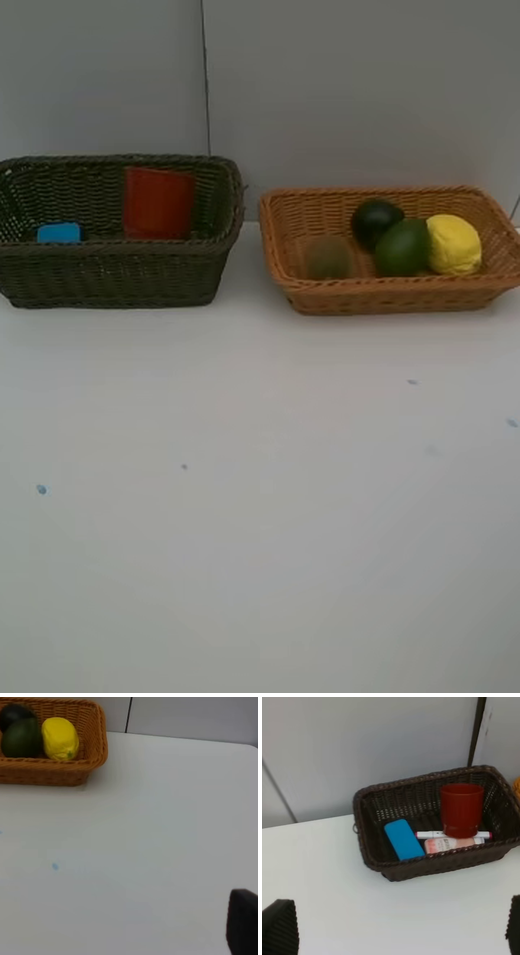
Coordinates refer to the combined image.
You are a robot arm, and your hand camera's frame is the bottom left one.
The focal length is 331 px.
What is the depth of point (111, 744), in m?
0.666
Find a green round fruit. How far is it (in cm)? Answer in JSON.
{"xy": [22, 738], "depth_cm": 52.4}
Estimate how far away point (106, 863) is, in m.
0.462
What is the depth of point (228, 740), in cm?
69.2
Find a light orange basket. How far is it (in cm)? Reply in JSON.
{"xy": [14, 771], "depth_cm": 51.6}
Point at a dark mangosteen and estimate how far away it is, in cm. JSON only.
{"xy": [14, 713], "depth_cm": 56.6}
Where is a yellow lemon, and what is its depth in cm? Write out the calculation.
Pixel: (60, 739)
Endpoints: (43, 741), (77, 736)
Size in the image = √((77 - 43)² + (741 - 736)²) = 34 px
True size ≈ 5.8 cm
Distance from the camera = focal length · true size / size in the image = 331 · 5.8 / 34 = 56.5 cm
